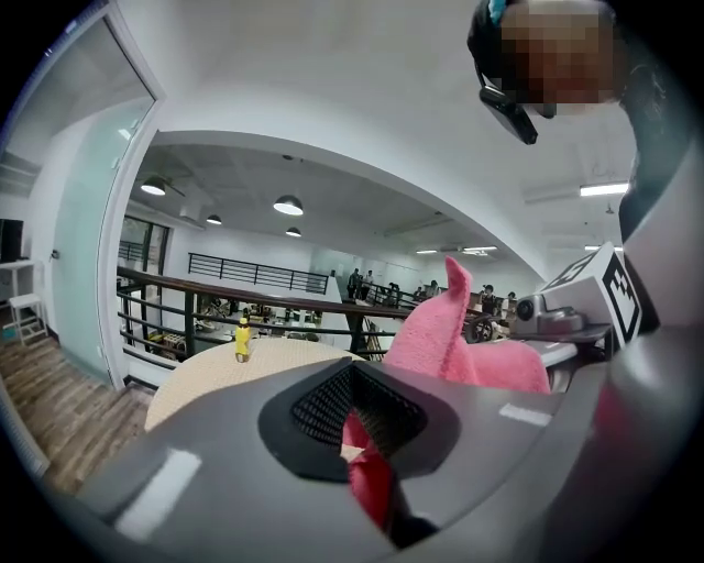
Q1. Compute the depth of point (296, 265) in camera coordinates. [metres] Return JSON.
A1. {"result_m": 7.6}

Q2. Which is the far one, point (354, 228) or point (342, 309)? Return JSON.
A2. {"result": "point (354, 228)"}

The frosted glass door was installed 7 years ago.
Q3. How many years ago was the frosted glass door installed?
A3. The frosted glass door was installed 7 years ago.

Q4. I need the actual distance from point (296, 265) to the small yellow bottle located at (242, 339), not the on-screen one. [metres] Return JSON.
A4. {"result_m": 7.3}

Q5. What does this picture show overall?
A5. A wide-angle view from a gripper shows a pink plush object and a small yellow item on a table beside a railing, with a large busy workspace beyond and a person leaning in at the upper right.

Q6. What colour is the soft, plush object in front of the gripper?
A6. Pink

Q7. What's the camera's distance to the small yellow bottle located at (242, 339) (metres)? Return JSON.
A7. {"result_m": 0.7}

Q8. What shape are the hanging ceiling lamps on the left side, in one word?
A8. Round

